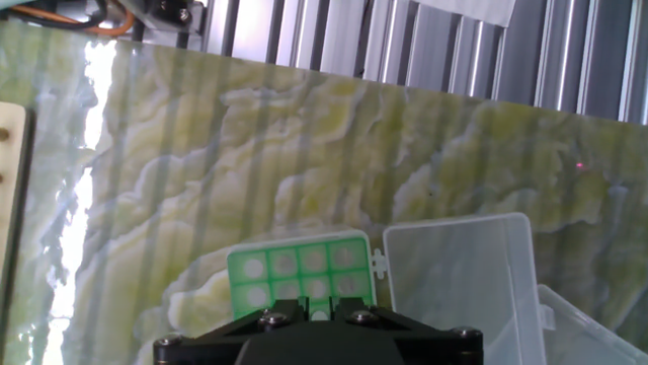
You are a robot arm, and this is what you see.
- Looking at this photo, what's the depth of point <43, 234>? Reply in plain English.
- It's 0.398m away.
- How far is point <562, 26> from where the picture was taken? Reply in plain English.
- 0.418m from the camera.
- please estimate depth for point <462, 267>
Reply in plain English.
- It's about 0.406m away.
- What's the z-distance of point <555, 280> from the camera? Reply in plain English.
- Approximately 0.407m.
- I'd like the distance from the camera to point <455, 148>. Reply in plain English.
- The camera is 0.408m from point <455, 148>.
